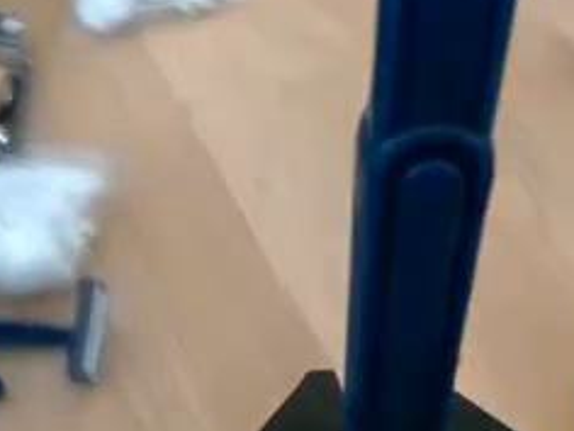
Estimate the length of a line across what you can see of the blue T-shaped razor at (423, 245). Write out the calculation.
True size ≈ 1.0 cm
Edges: (354, 241), (478, 249)
Apparent size = √((478 - 354)² + (249 - 241)²) = 124 px
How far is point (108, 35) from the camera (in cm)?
45.2
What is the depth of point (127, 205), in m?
0.363
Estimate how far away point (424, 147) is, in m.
0.059
